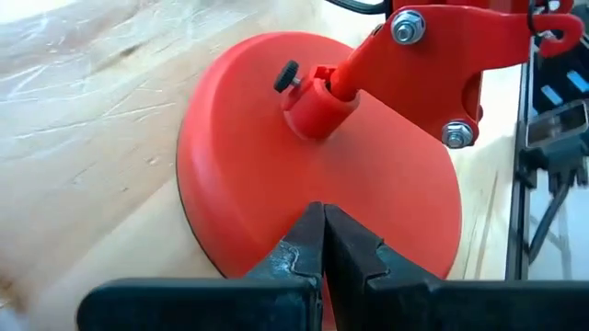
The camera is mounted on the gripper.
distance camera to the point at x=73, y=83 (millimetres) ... 109
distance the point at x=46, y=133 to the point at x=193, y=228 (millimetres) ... 58
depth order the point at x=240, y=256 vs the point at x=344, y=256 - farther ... point at x=240, y=256
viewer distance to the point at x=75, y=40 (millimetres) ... 116
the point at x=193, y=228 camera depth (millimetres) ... 109
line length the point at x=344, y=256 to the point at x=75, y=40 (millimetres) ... 129
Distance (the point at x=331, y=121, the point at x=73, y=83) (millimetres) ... 99
